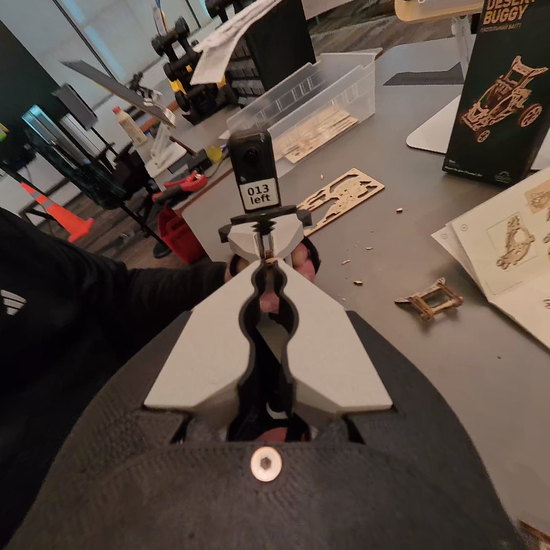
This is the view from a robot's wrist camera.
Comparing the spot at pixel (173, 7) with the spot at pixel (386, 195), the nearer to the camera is the spot at pixel (386, 195).
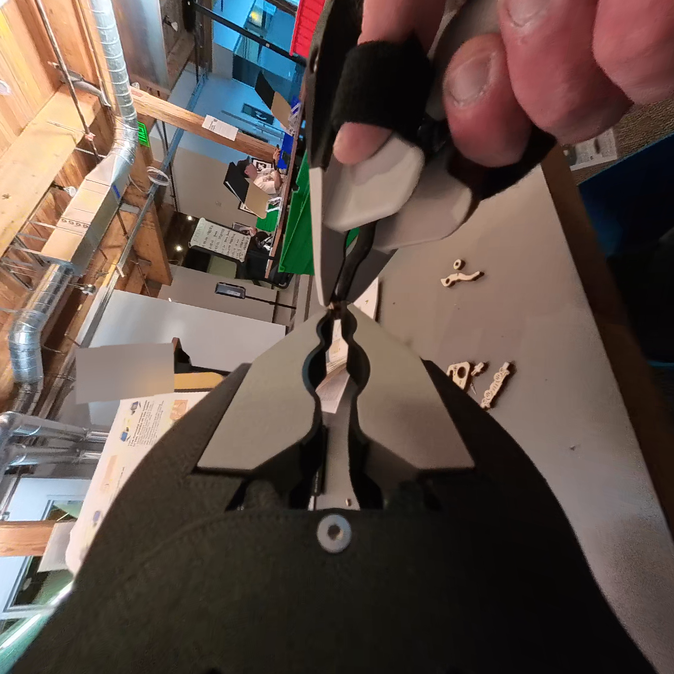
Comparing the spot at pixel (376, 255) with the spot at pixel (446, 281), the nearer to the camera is the spot at pixel (376, 255).
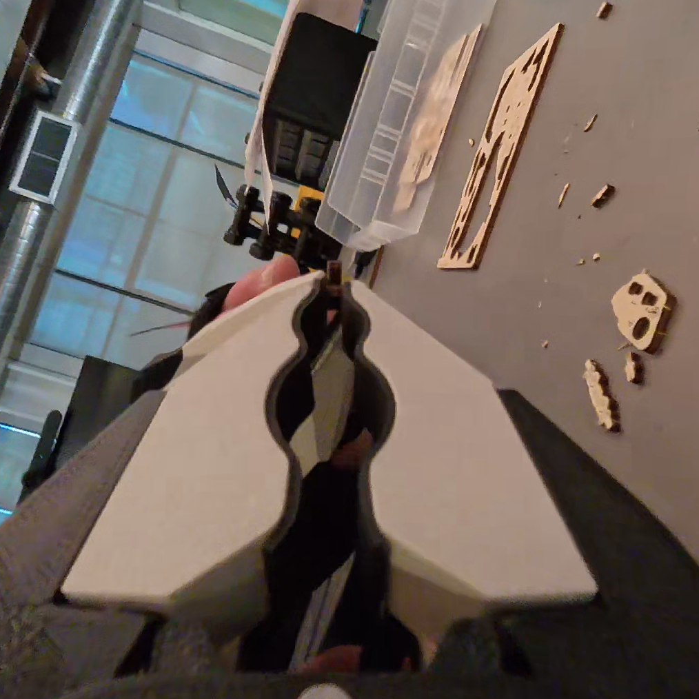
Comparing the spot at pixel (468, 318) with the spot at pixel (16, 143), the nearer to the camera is the spot at pixel (468, 318).
